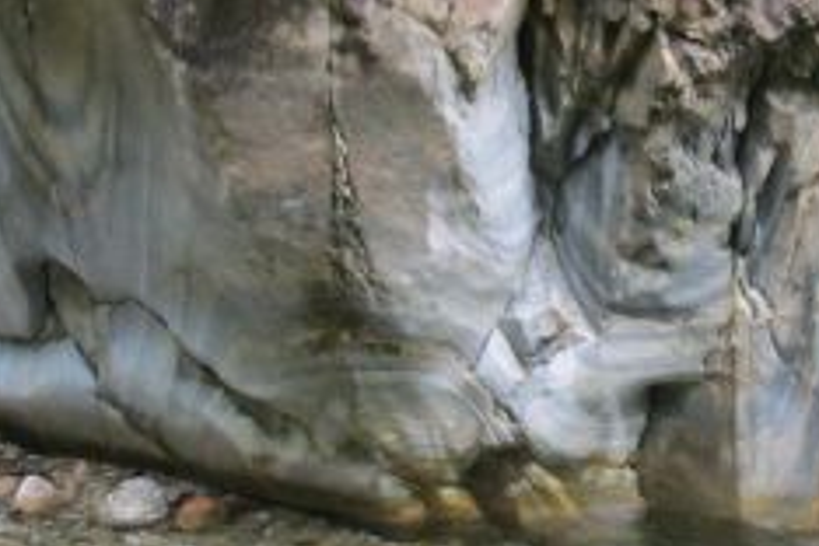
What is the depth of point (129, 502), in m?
7.059
